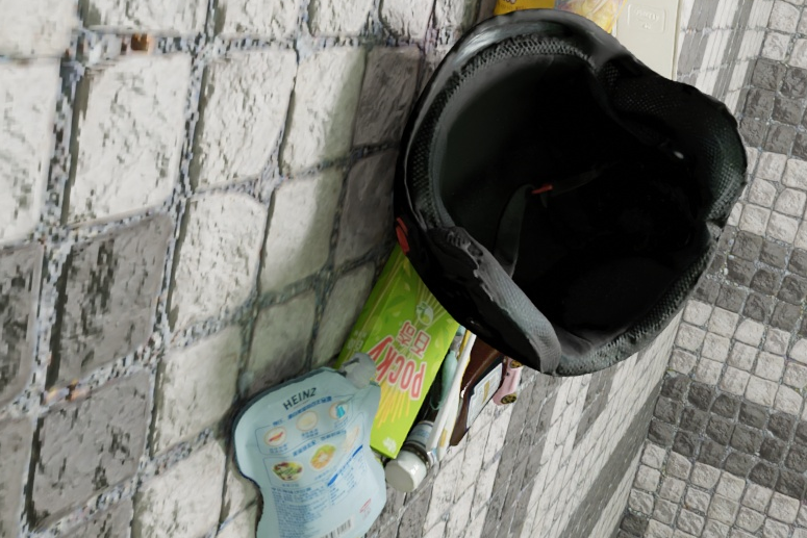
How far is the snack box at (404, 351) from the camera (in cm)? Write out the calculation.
Opposite edges: (396, 245), (389, 458)
Physical size ≈ 17.0 cm
Apparent size = sqrt((396 - 389)^2 + (458 - 245)^2) = 213 px
Focal length ≈ 960 px
Distance = focal length * physical size / apparent size = 960 * 17.0 / 213 = 76.6 cm
